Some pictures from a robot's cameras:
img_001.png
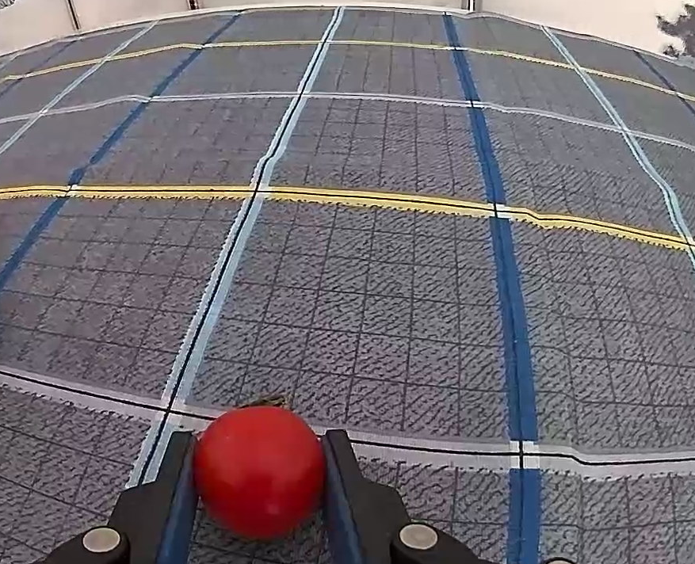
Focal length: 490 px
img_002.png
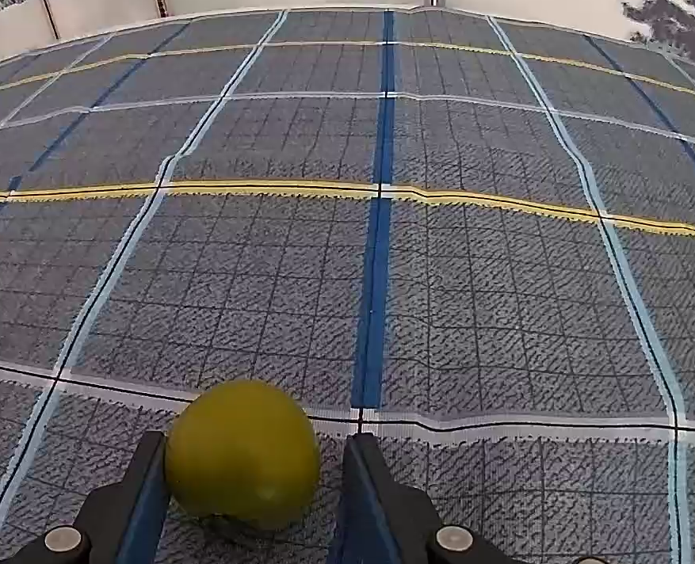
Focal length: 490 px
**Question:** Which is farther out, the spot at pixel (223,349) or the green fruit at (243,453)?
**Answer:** spot at pixel (223,349)

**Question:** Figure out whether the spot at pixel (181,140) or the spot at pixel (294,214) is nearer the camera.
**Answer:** spot at pixel (294,214)

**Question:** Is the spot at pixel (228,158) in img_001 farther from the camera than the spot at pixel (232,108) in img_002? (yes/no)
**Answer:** No.

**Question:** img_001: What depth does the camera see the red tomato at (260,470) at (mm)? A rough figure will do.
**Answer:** 96

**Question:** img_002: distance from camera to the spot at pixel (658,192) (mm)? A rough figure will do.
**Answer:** 219

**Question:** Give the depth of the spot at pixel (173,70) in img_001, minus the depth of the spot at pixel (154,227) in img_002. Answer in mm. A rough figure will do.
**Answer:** 135

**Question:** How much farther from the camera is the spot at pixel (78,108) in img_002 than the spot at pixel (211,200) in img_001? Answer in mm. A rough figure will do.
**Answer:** 100

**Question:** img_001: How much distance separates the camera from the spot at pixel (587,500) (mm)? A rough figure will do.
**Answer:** 115

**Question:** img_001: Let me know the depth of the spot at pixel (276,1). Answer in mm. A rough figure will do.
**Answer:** 756

